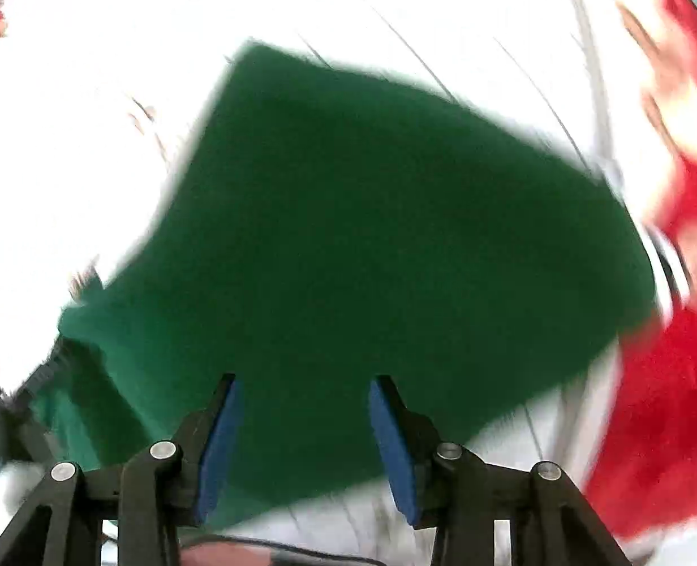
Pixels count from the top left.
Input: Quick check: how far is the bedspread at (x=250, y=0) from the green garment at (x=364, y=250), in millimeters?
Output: roughly 264 mm
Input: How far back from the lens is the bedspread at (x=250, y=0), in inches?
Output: roughly 9.5 in
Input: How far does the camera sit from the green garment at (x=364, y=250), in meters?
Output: roughly 0.261 m
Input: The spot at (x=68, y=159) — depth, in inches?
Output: roughly 12.5 in
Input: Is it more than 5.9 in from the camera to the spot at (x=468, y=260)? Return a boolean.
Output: true
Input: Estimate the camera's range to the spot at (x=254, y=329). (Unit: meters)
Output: roughly 0.283 m
